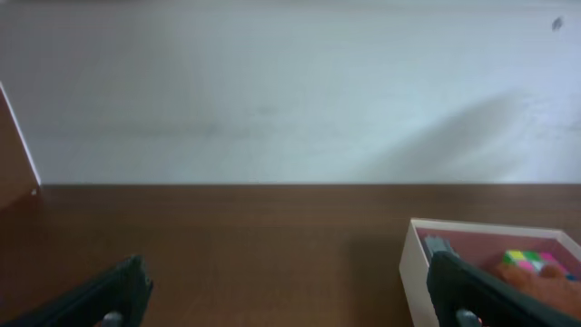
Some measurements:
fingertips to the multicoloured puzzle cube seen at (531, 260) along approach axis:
0.216 m.
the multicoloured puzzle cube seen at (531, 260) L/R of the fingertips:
Right.
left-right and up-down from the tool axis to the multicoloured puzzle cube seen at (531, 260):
Right 0.313 m; down 0.207 m.
